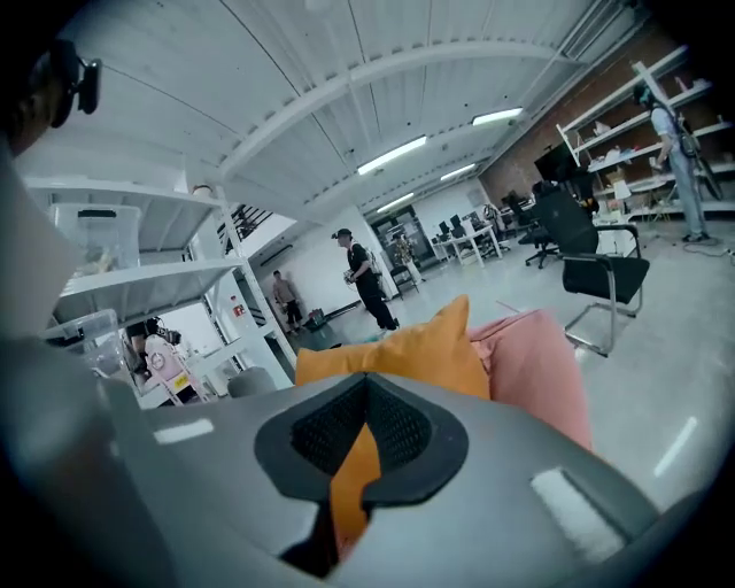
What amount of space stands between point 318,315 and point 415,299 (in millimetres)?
2447

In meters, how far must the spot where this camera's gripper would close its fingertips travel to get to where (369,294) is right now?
2.497

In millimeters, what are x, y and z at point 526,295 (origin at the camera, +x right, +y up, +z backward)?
(1898, -104, -1647)

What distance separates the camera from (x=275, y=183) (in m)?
2.297

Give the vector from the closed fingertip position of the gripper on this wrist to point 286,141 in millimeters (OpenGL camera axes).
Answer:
(-994, 1848, -1549)

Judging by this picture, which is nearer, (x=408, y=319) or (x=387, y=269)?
(x=408, y=319)

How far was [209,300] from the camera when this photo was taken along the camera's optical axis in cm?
106.3

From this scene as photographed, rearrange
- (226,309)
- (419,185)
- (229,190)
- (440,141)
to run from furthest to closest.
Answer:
(419,185) > (440,141) > (229,190) > (226,309)

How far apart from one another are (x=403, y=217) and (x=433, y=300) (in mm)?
3032

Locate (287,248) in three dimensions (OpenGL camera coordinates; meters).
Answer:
(-2.322, 1.117, -4.724)

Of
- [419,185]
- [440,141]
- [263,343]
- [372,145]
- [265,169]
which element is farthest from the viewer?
[419,185]

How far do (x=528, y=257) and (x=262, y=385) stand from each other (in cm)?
401.3

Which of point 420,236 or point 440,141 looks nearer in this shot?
point 440,141

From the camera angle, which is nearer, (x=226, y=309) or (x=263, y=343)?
(x=226, y=309)

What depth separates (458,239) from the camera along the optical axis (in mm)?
3822

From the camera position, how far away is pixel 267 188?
7.584 ft

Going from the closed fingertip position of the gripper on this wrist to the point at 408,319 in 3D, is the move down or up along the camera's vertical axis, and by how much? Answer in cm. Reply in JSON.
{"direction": "down", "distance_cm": 51.4}

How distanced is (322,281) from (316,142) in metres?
3.475

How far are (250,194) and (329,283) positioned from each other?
3.093m

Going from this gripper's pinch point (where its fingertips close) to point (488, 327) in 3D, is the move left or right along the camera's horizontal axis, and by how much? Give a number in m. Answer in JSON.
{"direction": "right", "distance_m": 0.242}

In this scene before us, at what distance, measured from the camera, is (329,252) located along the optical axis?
4698 millimetres

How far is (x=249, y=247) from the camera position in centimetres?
380.1

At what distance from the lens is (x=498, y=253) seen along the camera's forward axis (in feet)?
10.590

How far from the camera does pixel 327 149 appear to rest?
7.071ft

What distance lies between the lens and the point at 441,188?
478.9 cm

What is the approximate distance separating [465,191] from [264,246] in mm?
6019

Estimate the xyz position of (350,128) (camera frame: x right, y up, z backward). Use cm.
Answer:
(-23.1, 219.3, -189.2)
